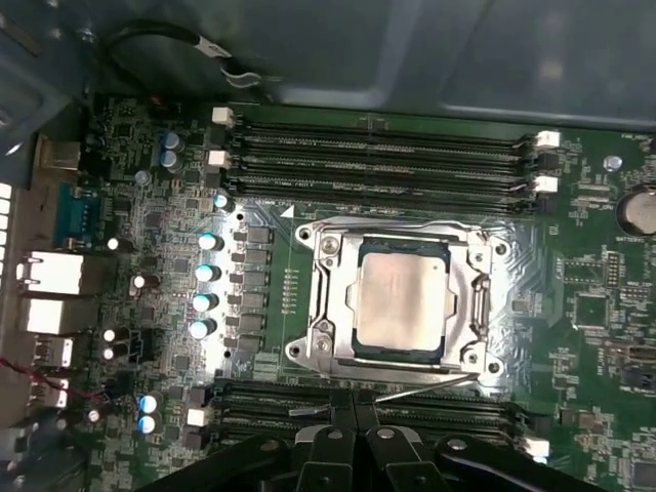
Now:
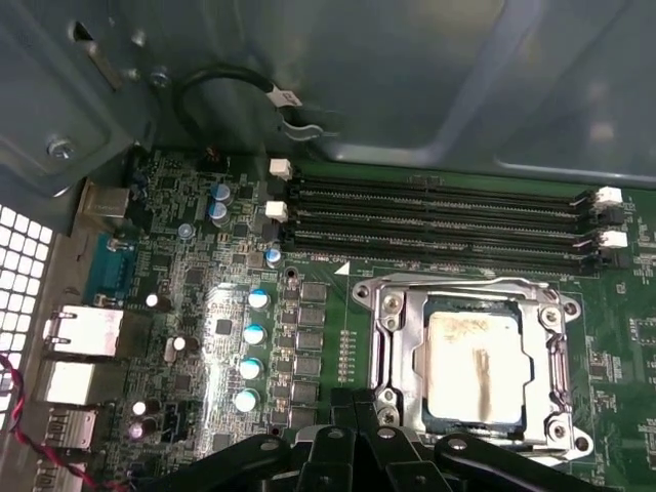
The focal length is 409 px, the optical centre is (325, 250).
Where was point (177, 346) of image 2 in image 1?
[137, 284]
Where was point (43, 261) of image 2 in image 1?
[7, 214]
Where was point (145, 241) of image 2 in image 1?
[106, 187]
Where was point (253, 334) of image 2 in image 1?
[205, 272]
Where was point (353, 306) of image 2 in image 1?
[296, 247]
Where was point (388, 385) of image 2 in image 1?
[324, 317]
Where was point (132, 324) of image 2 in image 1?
[96, 266]
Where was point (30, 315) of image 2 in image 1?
[3, 261]
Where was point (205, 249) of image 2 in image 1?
[161, 195]
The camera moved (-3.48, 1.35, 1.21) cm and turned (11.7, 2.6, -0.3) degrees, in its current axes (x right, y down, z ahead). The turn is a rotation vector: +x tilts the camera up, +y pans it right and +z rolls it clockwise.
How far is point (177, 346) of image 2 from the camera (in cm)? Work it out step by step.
In image 1: (137, 284)
Lens distortion: small
Without the rotation = (137, 284) rotated by (-11.7, -2.6, 0.3) degrees = (106, 371)
Shift in x = 106 - 177 = -71 px
Pixels from centre = 106 - 325 = -219 px
Depth = (focal length × move right - pixels from centre × move ahead) / shift = (409 × (-3.48) - (-219) × 1.21) / (-71) = (-1423.32 - (-264.99)) / (-71) = -1158.33 / (-71) = 16.3 cm
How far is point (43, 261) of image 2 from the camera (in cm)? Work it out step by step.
In image 1: (7, 214)
Lens distortion: small
Without the rotation = (7, 214) rotated by (-11.7, -2.6, 0.3) degrees = (-25, 296)
Shift in x = -25 - 43 = -68 px
Pixels from centre = -25 - 325 = -350 px
Depth = (focal length × move right - pixels from centre × move ahead) / shift = (409 × (-3.48) - (-350) × 1.21) / (-68) = (-1423.32 - (-423.5)) / (-68) = -999.82 / (-68) = 14.7 cm
